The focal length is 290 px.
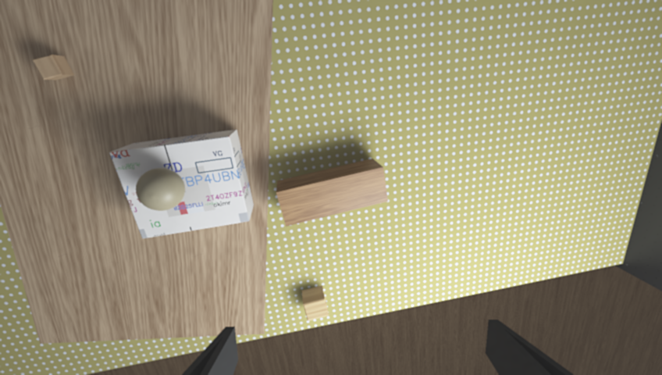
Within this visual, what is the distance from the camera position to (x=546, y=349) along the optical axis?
201.5 centimetres

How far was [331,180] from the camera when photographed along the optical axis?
1.130 feet

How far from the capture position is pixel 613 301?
195.3 cm

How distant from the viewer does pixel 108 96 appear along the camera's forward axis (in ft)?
1.055

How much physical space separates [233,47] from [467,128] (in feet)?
1.025

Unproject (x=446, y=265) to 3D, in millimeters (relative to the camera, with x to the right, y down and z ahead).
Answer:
(186, 125, 468)

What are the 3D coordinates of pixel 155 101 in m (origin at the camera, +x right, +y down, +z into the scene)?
(-0.199, -0.098, 0.330)

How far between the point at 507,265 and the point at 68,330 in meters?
0.670

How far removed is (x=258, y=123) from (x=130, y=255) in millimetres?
246

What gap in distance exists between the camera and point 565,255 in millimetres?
499

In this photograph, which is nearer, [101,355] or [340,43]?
[340,43]

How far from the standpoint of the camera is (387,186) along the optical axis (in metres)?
0.407

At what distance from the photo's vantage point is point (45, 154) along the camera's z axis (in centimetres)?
33.1

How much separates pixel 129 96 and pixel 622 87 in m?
0.643

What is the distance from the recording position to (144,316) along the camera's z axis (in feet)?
1.370

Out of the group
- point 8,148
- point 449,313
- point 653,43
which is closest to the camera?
point 8,148

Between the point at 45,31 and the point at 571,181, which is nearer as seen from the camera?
the point at 45,31
